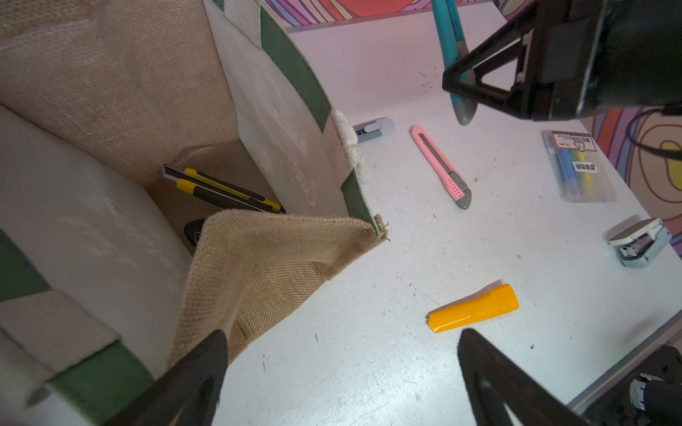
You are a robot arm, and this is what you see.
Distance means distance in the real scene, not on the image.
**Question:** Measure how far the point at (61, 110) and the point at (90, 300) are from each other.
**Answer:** 154 mm

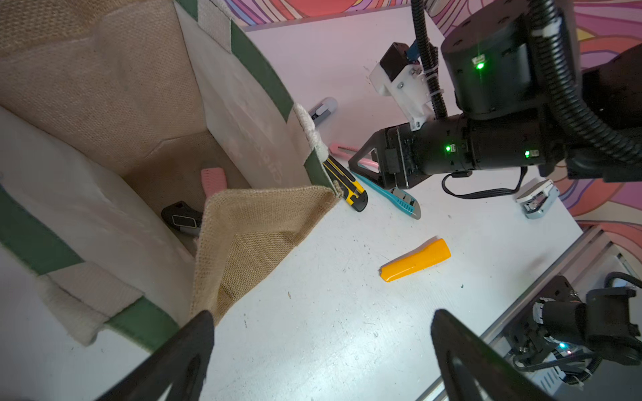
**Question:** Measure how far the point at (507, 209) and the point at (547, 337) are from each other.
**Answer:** 226 mm

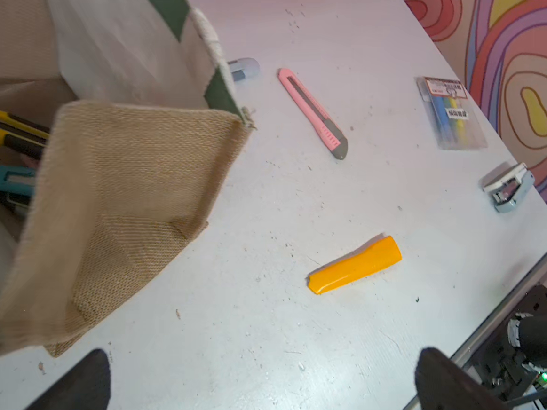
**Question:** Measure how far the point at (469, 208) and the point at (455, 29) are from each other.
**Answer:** 389 mm

